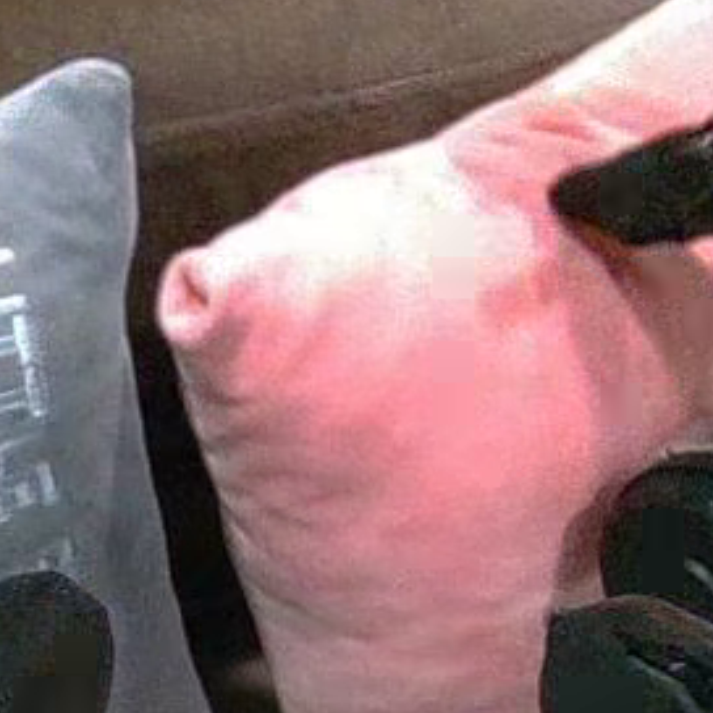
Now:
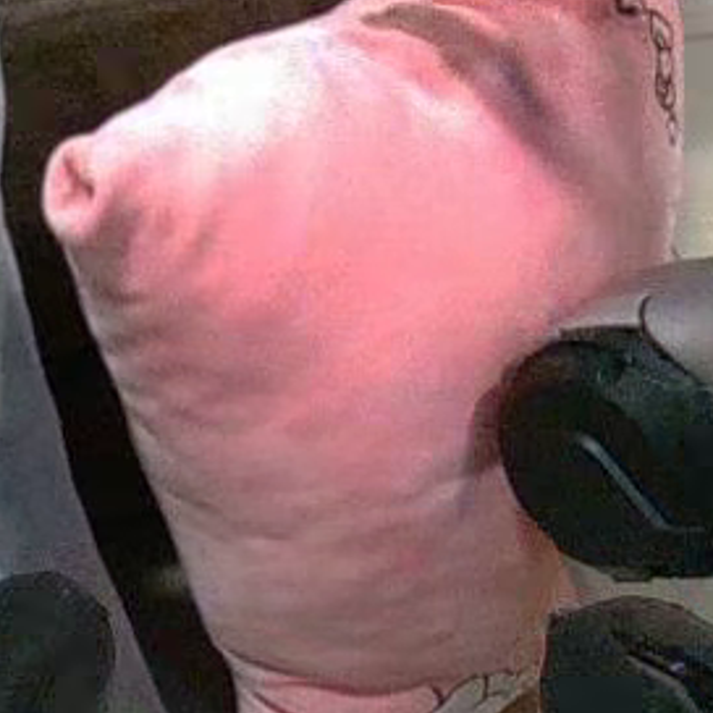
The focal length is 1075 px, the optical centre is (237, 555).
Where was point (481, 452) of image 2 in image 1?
[573, 567]
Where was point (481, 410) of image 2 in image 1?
[574, 526]
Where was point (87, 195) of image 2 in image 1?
[199, 302]
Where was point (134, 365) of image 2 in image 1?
[234, 466]
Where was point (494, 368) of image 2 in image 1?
[589, 487]
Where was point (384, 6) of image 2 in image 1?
[485, 135]
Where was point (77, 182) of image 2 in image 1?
[190, 289]
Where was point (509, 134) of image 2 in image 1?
[610, 261]
